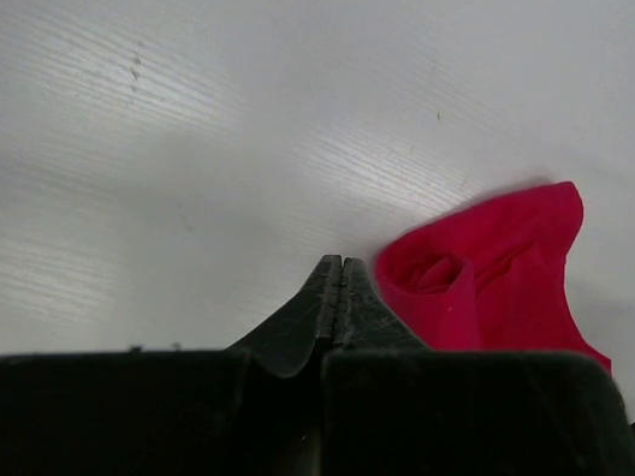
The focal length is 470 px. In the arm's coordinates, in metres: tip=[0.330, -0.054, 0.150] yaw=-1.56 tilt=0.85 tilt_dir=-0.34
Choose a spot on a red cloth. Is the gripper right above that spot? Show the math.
Red cloth: pixel (461, 281)
Where the gripper would land: (265, 218)
Offset right in the picture ≈ 0.109 m
Offset up in the picture ≈ -0.039 m
Picture right, in the arm's axes = (cos(yaw), sin(yaw)) = (cos(-1.56), sin(-1.56)) = (0.011, -1.000)
Picture up, in the arm's axes = (-sin(yaw), cos(yaw)) = (1.000, 0.011)
Move = offset right · picture right + offset up · picture up = 0.109 · (0.011, -1.000) + (-0.039) · (1.000, 0.011) = (-0.038, -0.109) m
New position = tip + move = (0.330, -0.054) + (-0.038, -0.109) = (0.292, -0.163) m
Length of the move = √((-0.038)² + (-0.109)²) = 0.115 m
Lined up (within 0.02 m)? 0.115 ≥ 0.02, so no
